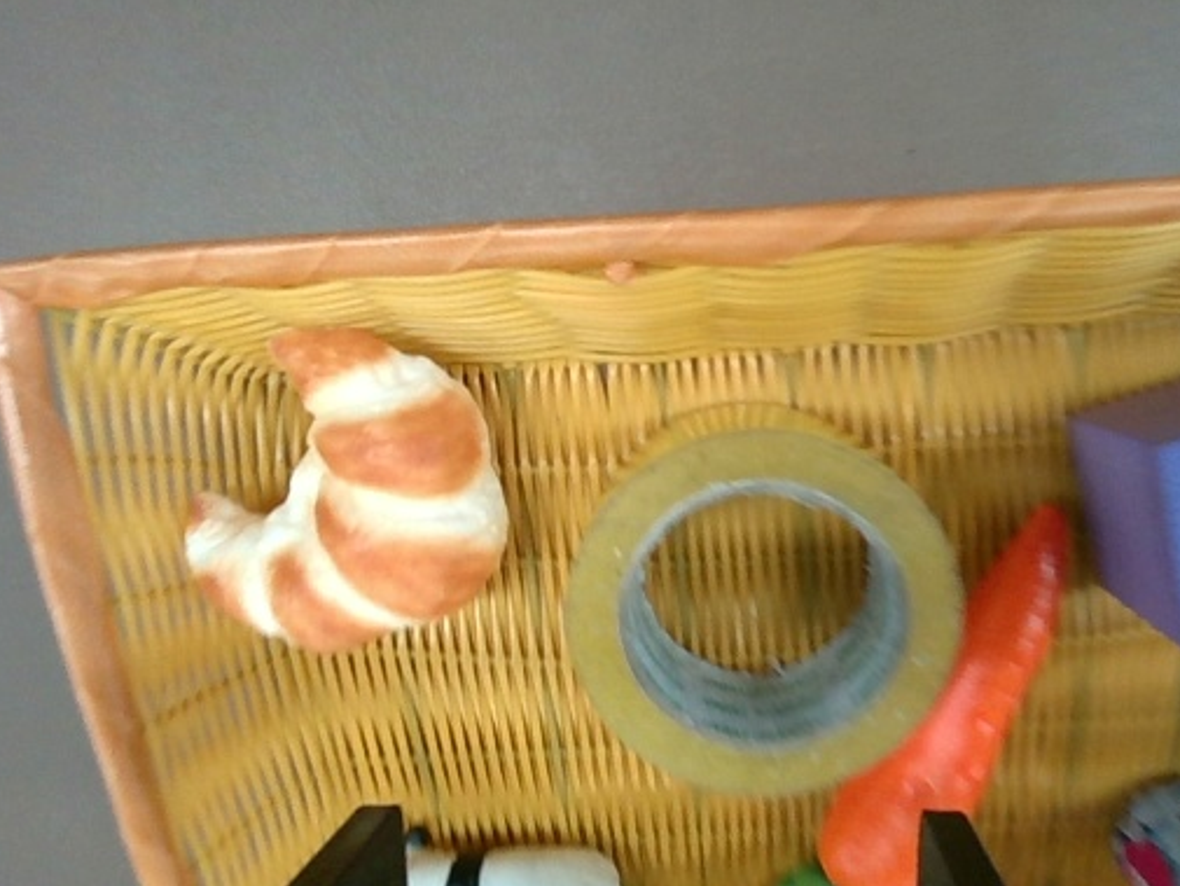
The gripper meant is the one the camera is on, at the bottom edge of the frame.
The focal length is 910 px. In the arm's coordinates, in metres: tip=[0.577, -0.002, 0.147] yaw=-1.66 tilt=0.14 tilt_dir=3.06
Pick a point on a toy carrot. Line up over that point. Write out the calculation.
Toy carrot: pixel (961, 716)
Where the gripper would land: (686, 609)
Gap right in the picture ≈ 0.087 m
Gap up in the picture ≈ -0.026 m
Picture right, in the arm's axes = (cos(yaw), sin(yaw)) = (cos(-1.66), sin(-1.66)) = (-0.089, -0.996)
Picture up, in the arm's axes = (-sin(yaw), cos(yaw)) = (0.996, -0.089)
Move = gap right × picture right + gap up × picture up = 0.087 × (-0.089, -0.996) + (-0.026) × (0.996, -0.089) = (-0.034, -0.084) m
New position = tip + move = (0.577, -0.002) + (-0.034, -0.084) = (0.543, -0.086) m
Length of the move = √((-0.034)² + (-0.084)²) = 0.091 m
Lined up to begin with (within 0.02 m)? 0.091 ≥ 0.02, so no
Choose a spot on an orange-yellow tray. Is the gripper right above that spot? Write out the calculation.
Orange-yellow tray: pixel (664, 246)
Where the gripper would land: (686, 609)
Gap right in the picture ≈ 0.000 m
Gap up in the picture ≈ 0.114 m
Picture right, in the arm's axes = (cos(yaw), sin(yaw)) = (cos(-1.66), sin(-1.66)) = (-0.089, -0.996)
Picture up, in the arm's axes = (-sin(yaw), cos(yaw)) = (0.996, -0.089)
Move = gap right × picture right + gap up × picture up = 0.000 × (-0.089, -0.996) + 0.114 × (0.996, -0.089) = (0.114, -0.010) m
New position = tip + move = (0.577, -0.002) + (0.114, -0.010) = (0.691, -0.012) m
Length of the move = √(0.114² + (-0.010)²) = 0.114 m
Lined up (within 0.02 m)? 0.114 ≥ 0.02, so no
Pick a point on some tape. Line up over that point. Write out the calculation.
Tape: pixel (765, 599)
Where the gripper would land: (686, 609)
Gap right in the picture ≈ 0.027 m
Gap up in the picture ≈ 0.003 m
Picture right, in the arm's axes = (cos(yaw), sin(yaw)) = (cos(-1.66), sin(-1.66)) = (-0.089, -0.996)
Picture up, in the arm's axes = (-sin(yaw), cos(yaw)) = (0.996, -0.089)
Move = gap right × picture right + gap up × picture up = 0.027 × (-0.089, -0.996) + 0.003 × (0.996, -0.089) = (0.001, -0.027) m
New position = tip + move = (0.577, -0.002) + (0.001, -0.027) = (0.578, -0.029) m
Length of the move = √(0.001² + (-0.027)²) = 0.027 m
Lined up to begin with (within 0.02 m)? 0.027 ≥ 0.02, so no
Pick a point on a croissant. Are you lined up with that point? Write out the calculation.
Croissant: pixel (368, 522)
Where the gripper would land: (686, 609)
Gap right in the picture ≈ -0.084 m
Gap up in the picture ≈ 0.044 m
Picture right, in the arm's axes = (cos(yaw), sin(yaw)) = (cos(-1.66), sin(-1.66)) = (-0.089, -0.996)
Picture up, in the arm's axes = (-sin(yaw), cos(yaw)) = (0.996, -0.089)
Move = gap right × picture right + gap up × picture up = -0.084 × (-0.089, -0.996) + 0.044 × (0.996, -0.089) = (0.051, 0.080) m
New position = tip + move = (0.577, -0.002) + (0.051, 0.080) = (0.628, 0.078) m
Length of the move = √(0.051² + 0.080²) = 0.095 m
Lined up (within 0.02 m)? 0.095 ≥ 0.02, so no
